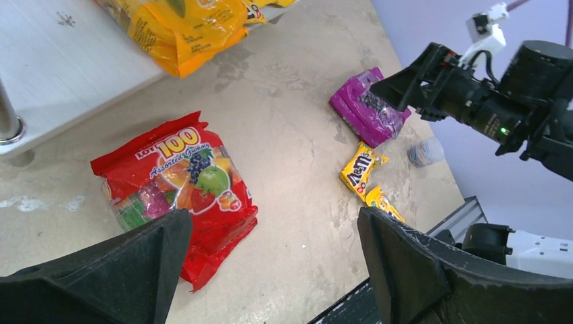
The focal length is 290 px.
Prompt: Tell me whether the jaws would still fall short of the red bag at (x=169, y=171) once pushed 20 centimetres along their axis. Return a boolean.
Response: false

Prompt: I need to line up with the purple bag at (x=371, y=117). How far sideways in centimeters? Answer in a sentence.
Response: Laterally, the purple bag at (x=371, y=117) lies away from the gripper tips by 16.1 centimetres to the right.

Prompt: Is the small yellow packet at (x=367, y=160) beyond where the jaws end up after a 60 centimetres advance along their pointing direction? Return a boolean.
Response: false

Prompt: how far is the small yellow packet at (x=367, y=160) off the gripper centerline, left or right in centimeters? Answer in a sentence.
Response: The TCP must translate sideways to align with the small yellow packet at (x=367, y=160), by 14.9 centimetres to the right.

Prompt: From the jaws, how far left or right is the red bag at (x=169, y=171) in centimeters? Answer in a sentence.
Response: With respect to the gripper tips, the lateral displacement of the red bag at (x=169, y=171) is 11.2 centimetres to the left.

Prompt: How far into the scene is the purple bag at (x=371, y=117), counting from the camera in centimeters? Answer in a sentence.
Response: In camera coordinates, the purple bag at (x=371, y=117) has a depth of 55.0 centimetres.

